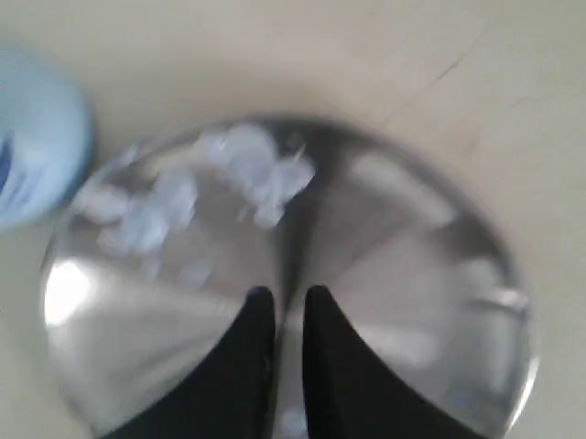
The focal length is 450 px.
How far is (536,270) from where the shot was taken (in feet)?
0.633

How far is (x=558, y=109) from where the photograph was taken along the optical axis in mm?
192

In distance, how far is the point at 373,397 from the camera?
66 mm

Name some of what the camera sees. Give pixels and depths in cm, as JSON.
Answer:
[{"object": "bottle", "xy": [37, 155], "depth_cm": 18.0}, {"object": "plate", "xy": [394, 237], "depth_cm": 18.9}]

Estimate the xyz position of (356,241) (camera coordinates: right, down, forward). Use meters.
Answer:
(0.027, 0.018, 0.190)

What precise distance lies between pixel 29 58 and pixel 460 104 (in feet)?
0.601

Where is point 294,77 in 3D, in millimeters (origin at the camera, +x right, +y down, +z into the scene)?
(1, -52, 193)

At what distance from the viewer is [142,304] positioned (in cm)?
19.3

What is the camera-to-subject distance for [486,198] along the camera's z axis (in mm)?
192

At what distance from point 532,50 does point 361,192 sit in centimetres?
9.4

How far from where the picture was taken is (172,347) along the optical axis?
0.195 metres

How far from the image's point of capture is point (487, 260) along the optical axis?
0.191m

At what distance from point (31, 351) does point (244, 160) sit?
0.126 metres

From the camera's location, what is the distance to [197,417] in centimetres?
6.3

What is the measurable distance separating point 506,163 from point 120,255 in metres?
0.167
